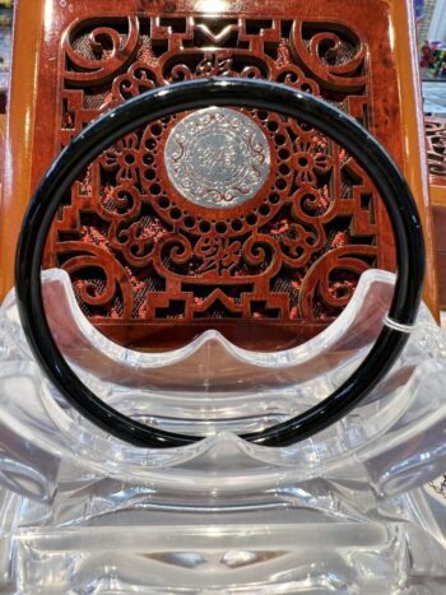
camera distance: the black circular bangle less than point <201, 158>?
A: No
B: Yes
B
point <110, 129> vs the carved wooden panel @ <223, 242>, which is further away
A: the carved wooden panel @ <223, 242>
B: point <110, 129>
A
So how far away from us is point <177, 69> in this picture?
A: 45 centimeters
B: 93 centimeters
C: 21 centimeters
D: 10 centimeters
C
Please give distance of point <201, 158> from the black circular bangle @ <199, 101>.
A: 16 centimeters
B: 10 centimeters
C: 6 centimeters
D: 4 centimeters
C
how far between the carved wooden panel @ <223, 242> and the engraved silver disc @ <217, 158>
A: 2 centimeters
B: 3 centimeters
A
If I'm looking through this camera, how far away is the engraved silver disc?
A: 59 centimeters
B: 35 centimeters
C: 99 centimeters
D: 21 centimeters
D
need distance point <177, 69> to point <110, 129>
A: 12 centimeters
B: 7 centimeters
B
